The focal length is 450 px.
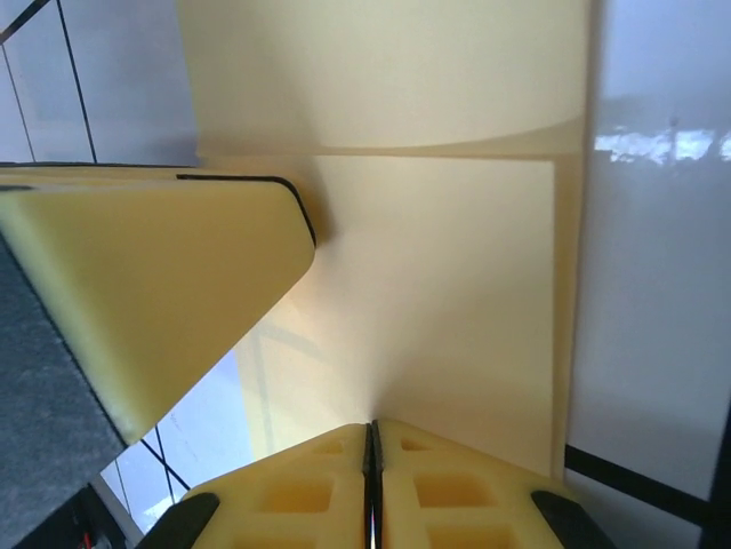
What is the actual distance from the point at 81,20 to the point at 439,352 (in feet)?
0.524

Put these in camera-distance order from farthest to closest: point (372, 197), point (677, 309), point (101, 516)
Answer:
point (101, 516), point (372, 197), point (677, 309)

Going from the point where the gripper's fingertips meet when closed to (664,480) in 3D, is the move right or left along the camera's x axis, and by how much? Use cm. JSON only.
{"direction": "right", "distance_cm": 3.6}

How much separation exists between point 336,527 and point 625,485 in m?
0.040

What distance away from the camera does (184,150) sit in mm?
121

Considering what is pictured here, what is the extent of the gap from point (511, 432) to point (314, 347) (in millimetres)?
48

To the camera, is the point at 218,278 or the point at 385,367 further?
the point at 385,367

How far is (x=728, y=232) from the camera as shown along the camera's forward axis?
0.046 metres

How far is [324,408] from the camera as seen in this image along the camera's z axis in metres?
0.107

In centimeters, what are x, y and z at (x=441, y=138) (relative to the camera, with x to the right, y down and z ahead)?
(1.1, -2.1, 6.6)

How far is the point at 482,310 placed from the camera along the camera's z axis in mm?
69

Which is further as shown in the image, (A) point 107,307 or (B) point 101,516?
(B) point 101,516

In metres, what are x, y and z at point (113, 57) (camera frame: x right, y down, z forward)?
(-0.077, -0.068, 0.137)

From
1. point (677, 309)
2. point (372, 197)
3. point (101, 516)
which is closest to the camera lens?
point (677, 309)

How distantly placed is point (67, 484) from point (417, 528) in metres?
0.047

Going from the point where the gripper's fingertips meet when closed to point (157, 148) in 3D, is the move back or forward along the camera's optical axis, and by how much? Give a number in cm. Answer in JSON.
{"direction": "forward", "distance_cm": 4.0}

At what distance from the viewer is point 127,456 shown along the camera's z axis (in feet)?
0.890

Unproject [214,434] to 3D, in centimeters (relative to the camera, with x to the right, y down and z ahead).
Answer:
(-5.4, 5.5, 16.1)

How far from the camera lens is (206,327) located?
0.210 feet

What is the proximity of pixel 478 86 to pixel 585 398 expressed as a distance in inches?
1.77

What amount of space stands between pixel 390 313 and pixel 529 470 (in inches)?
1.35

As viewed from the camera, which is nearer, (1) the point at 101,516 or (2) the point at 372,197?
(2) the point at 372,197

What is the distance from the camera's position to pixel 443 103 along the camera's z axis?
6.5 cm

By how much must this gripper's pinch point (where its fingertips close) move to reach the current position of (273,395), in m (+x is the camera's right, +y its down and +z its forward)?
(-0.027, -0.003, 0.030)

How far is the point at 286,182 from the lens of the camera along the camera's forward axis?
0.084m

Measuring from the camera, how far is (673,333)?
0.171 ft

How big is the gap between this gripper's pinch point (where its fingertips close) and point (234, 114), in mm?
78
